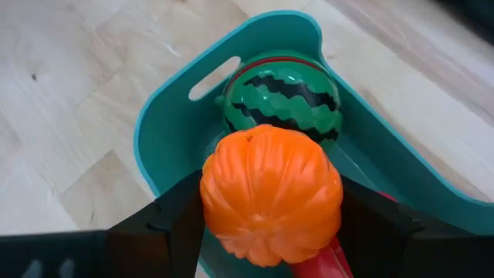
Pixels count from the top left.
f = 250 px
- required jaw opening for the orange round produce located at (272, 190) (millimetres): 44
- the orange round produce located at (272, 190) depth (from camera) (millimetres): 72
